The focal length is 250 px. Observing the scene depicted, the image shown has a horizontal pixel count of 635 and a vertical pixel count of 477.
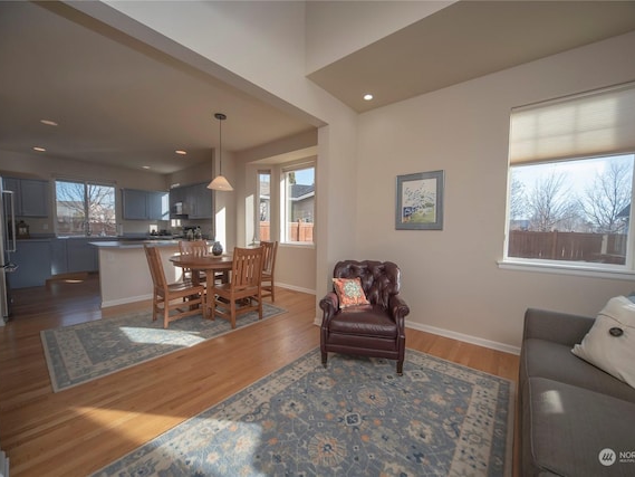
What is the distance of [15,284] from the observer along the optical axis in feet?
16.5

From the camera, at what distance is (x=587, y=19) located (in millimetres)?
1839

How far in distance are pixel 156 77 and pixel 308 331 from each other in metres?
3.27

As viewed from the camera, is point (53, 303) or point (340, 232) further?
point (53, 303)

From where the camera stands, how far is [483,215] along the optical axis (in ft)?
8.57

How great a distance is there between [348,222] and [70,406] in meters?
3.03

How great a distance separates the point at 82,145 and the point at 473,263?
23.1ft

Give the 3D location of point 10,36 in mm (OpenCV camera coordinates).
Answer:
(-2549, -1683, 2197)

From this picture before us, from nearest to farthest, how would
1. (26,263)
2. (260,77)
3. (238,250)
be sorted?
(260,77), (238,250), (26,263)

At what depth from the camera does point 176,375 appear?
7.10ft

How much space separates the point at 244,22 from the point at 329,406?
10.4 feet

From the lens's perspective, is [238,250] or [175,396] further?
[238,250]

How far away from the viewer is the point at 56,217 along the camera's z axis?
6.12 meters

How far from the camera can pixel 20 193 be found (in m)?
5.52

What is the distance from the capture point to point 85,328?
305 cm

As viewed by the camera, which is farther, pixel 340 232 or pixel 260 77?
pixel 340 232

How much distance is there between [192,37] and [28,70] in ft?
7.20

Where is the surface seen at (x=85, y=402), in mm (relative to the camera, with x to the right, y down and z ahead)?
(-1643, 1166, 1858)

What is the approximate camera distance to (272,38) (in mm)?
2444

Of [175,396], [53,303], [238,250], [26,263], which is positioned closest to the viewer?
[175,396]

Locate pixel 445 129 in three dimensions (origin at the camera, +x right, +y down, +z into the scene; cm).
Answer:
(145, -123, 280)

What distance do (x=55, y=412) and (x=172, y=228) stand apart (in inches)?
252

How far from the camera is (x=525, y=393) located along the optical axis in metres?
1.31
